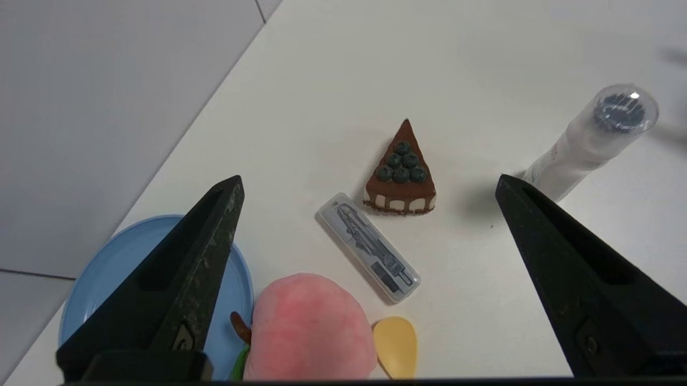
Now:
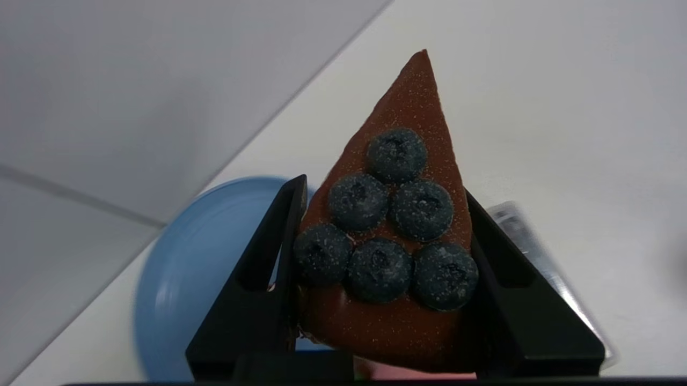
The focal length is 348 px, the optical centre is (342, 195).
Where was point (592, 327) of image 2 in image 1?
[410, 266]
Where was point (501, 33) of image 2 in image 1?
[326, 73]
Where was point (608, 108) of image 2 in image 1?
[402, 115]
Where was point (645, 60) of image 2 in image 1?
[420, 78]
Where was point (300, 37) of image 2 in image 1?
[170, 102]
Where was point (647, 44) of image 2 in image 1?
[420, 67]
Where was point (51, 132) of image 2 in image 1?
out of view
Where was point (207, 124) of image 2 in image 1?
[103, 184]
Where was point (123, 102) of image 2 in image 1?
[23, 180]
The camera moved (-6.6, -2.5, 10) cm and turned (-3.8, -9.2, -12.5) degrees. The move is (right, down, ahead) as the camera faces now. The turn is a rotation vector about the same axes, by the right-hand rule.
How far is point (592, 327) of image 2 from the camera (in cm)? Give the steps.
In image 1: (410, 266)
Lens distortion: small
With the camera's turn undone = (410, 266) rotated by (3.8, 9.2, 12.5) degrees = (453, 264)
Parallax in x = 453 - 592 = -139 px
Pixels from centre = 453 - 342 = 111 px
Depth = (focal length × move right - pixels from centre × move ahead) / parallax = (348 × (-6.6) - 111 × 10) / (-139) = (-2296.8 - 1110) / (-139) = -3406.8 / (-139) = 24.5 cm
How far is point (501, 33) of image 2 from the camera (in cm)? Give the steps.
In image 1: (326, 73)
Lens distortion: small
With the camera's turn undone = (326, 73) rotated by (3.8, 9.2, 12.5) degrees = (412, 51)
Parallax in x = 412 - 501 = -89 px
Pixels from centre = 412 - 342 = 70 px
Depth = (focal length × move right - pixels from centre × move ahead) / parallax = (348 × (-6.6) - 70 × 10) / (-89) = (-2296.8 - 700) / (-89) = -2996.8 / (-89) = 33.7 cm
